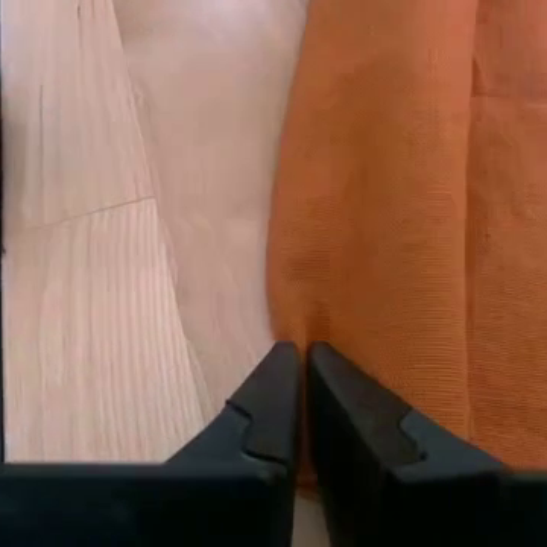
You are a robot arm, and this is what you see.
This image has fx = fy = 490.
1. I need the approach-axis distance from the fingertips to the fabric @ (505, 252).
0.020m
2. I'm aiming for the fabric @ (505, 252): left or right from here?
right
